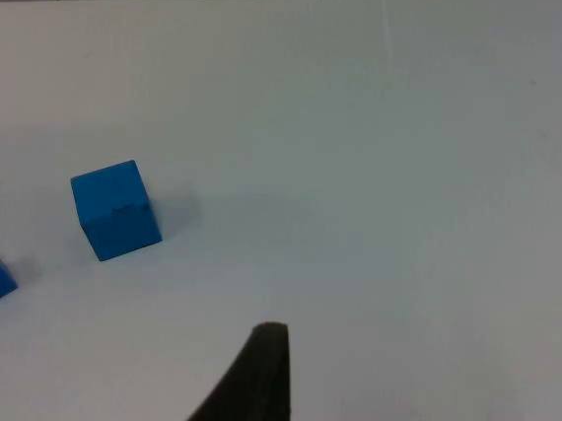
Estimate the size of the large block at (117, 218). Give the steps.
True span ≈ 6.8 cm
Endpoints: (100, 169), (129, 253)
Apparent span = √((129 - 100)² + (253 - 169)²) = 89 px
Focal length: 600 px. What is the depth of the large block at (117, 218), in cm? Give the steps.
Depth = focal length × true span / apparent span = 600 × 6.8 / 89 = 45.8 cm
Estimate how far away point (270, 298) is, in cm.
44.4
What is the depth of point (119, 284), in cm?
45.5
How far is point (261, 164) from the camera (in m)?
0.534
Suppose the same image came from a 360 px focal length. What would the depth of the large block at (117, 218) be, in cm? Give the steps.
Depth = focal length × true span / apparent span = 360 × 6.8 / 89 = 27.5 cm
